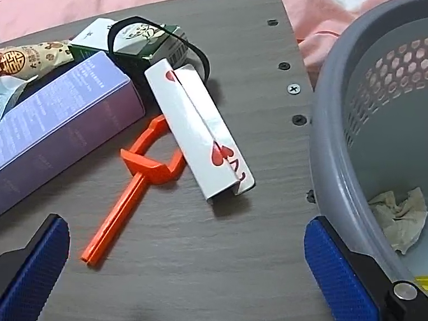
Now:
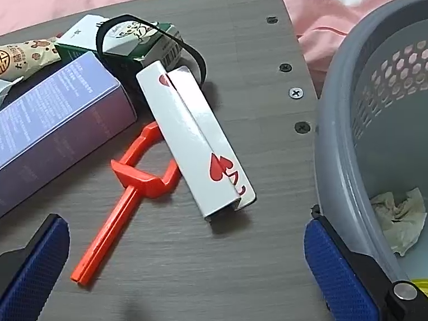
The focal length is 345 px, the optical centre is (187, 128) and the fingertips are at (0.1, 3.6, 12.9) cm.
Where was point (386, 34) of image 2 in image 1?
[380, 32]
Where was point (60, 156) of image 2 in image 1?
[73, 146]
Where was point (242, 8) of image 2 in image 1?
[245, 12]
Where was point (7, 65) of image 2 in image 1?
[22, 65]
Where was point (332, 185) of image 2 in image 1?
[328, 185]
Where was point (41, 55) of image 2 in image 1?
[54, 56]
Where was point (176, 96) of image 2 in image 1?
[181, 90]
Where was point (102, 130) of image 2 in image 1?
[113, 123]
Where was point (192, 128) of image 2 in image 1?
[196, 120]
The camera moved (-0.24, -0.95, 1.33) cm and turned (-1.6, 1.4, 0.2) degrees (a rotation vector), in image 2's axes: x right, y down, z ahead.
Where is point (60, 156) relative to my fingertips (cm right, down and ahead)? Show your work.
In image 1: (73, 146)
Lens distortion: small
Corrected for the turn = (73, 146) rotated by (1.6, -1.4, -0.2) degrees = (64, 137)
Shift in y = 137 - 156 = -19 px
Pixels from centre = 137 - 128 = 9 px
Depth = (focal length * move down - pixels from centre * move ahead) / shift = (345 * (-0.95) - 9 * 1.33) / (-19) = (-327.75 - 11.97) / (-19) = -339.72 / (-19) = 17.9 cm
Right of the camera ~ -6.9 cm
Down from the camera ~ 1.5 cm
Offset = (right, down, depth) - fingertips = (-6.9, 1.5, 17.9) - (0.1, 3.6, 12.9) = (-7.0, -2.1, 5.0) cm
Would closing now pinch that exact spot? no
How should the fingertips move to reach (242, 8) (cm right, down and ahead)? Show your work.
In image 1: (245, 12)
Lens distortion: small
Corrected for the turn = (245, 12) rotated by (1.6, -1.4, -0.2) degrees = (236, 1)
Shift in y = 1 - 8 = -7 px, too small to triangulate
Estimated depth ~ 25.2 cm
Right of the camera ~ 4.3 cm
Down from the camera ~ -9.2 cm
Offset = (right, down, depth) - fingertips = (4.3, -9.2, 25.2) - (0.1, 3.6, 12.9) = (4.2, -12.8, 12.3) cm
Would closing now pinch that exact spot? no
